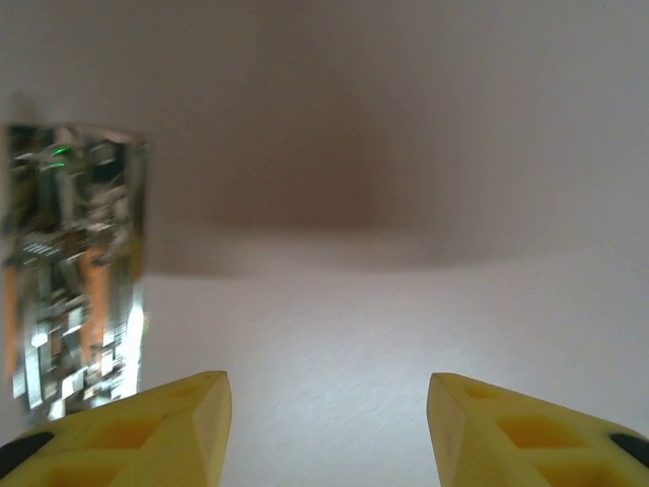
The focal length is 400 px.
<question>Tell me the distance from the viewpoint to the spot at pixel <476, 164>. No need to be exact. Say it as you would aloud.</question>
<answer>One hundred eighteen millimetres</answer>
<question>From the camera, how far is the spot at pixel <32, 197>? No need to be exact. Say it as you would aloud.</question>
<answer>One hundred eighteen millimetres</answer>
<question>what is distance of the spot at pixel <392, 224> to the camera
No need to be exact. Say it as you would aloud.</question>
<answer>One hundred twenty-two millimetres</answer>
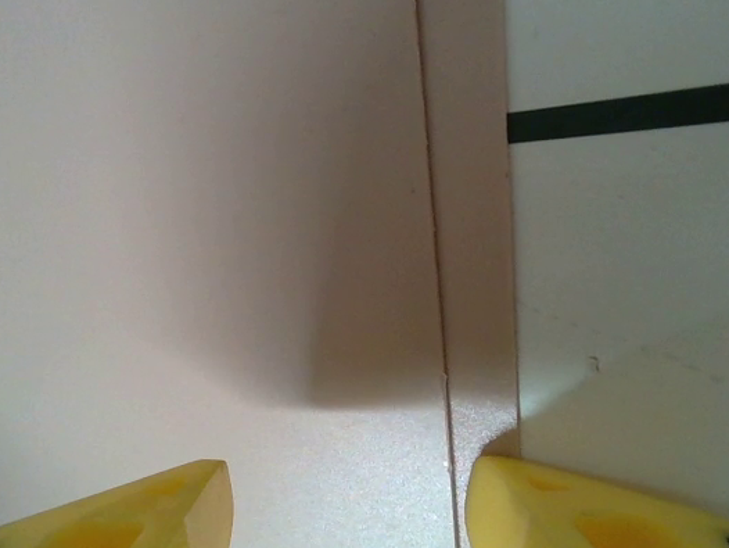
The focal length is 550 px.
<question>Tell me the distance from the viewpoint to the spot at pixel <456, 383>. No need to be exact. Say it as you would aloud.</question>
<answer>Eighty-seven millimetres</answer>
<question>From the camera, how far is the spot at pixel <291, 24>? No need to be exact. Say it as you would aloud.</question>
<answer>Eighty-seven millimetres</answer>
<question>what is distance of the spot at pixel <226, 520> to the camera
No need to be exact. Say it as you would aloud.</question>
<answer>Eighty-nine millimetres</answer>
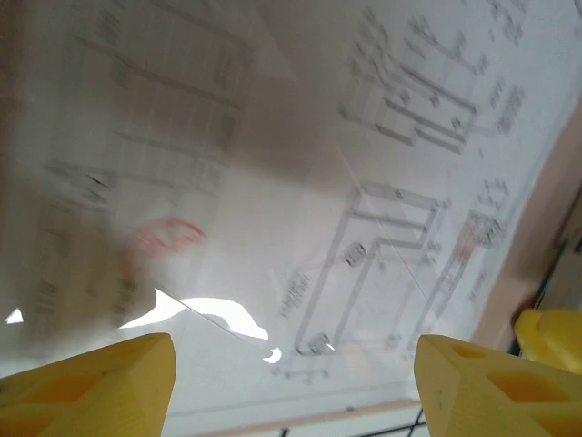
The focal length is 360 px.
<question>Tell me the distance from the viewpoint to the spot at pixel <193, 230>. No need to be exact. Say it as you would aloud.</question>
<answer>One hundred three millimetres</answer>
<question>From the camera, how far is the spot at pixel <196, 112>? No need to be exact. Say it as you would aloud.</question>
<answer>Ninety-two millimetres</answer>
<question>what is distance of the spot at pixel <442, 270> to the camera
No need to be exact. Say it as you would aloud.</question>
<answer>One hundred sixty-six millimetres</answer>
